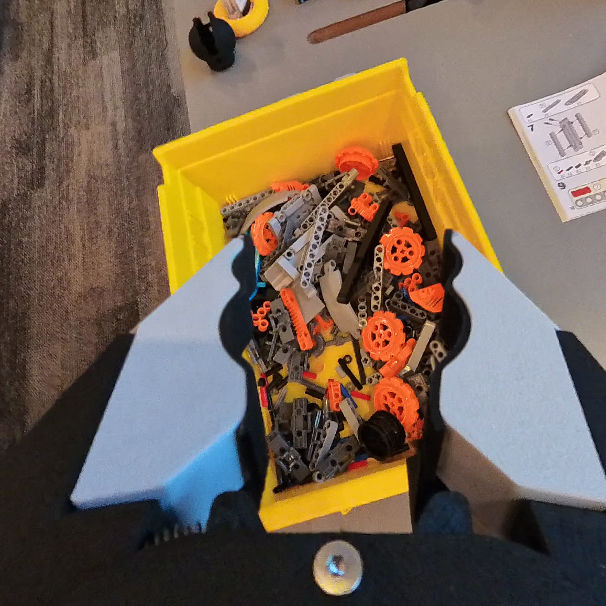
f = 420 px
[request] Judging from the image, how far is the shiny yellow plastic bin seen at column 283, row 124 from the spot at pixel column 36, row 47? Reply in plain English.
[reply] Looks like 1.928 m.
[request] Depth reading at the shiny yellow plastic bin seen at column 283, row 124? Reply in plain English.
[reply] The shiny yellow plastic bin seen at column 283, row 124 sits about 0.341 m away.
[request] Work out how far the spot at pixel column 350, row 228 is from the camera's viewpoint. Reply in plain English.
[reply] Depth: 0.355 m.
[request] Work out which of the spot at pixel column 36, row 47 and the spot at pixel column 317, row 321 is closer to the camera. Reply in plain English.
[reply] The spot at pixel column 317, row 321.
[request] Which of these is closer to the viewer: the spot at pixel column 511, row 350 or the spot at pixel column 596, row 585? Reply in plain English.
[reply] The spot at pixel column 596, row 585 sits closer.
